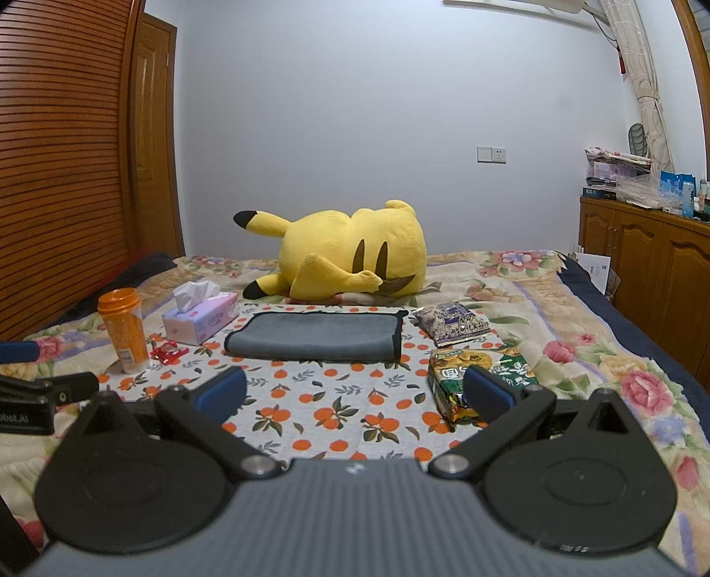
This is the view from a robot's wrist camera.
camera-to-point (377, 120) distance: 167.2 centimetres
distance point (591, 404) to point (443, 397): 32.9 centimetres
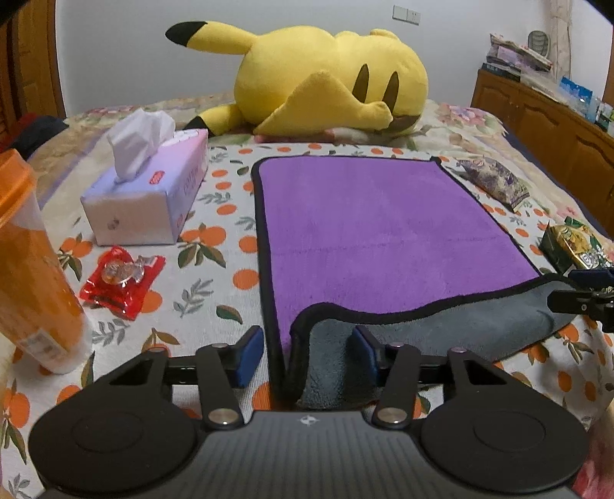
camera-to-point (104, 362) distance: 14.8 centimetres
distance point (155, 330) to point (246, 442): 15.4 centimetres
